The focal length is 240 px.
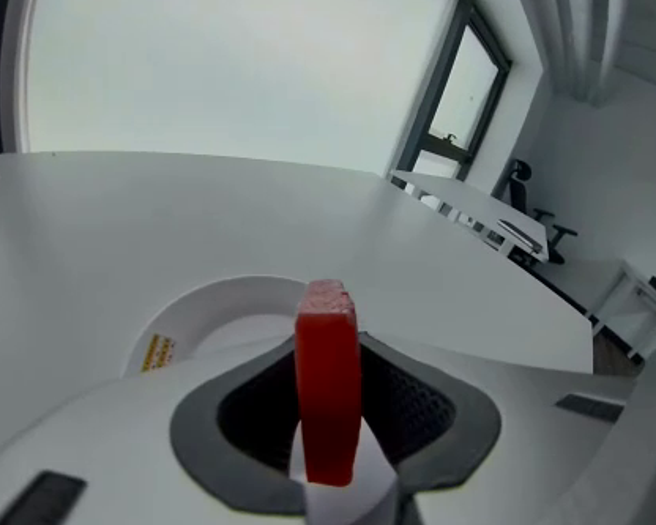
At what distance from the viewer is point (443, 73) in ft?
2.925

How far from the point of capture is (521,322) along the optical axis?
0.264m

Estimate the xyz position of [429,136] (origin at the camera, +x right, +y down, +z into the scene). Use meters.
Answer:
(0.590, -0.706, 1.171)

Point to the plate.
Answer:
[218, 312]

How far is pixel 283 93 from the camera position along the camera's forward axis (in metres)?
0.684

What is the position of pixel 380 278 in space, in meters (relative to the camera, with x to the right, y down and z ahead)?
(0.059, 0.018, 0.265)

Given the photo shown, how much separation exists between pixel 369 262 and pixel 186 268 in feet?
0.634

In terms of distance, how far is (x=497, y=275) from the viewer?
1.140 feet

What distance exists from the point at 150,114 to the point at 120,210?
558 mm

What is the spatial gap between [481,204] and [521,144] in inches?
51.47

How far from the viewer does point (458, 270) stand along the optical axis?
327 mm

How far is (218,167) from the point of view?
36.1 centimetres

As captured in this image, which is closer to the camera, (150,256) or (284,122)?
(150,256)

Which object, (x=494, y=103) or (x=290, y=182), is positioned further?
(x=494, y=103)

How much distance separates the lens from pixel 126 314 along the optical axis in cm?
14.1

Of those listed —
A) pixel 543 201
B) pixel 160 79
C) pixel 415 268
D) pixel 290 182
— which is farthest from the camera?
pixel 543 201

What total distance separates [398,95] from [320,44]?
0.503 meters

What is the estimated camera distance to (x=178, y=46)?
42.4cm
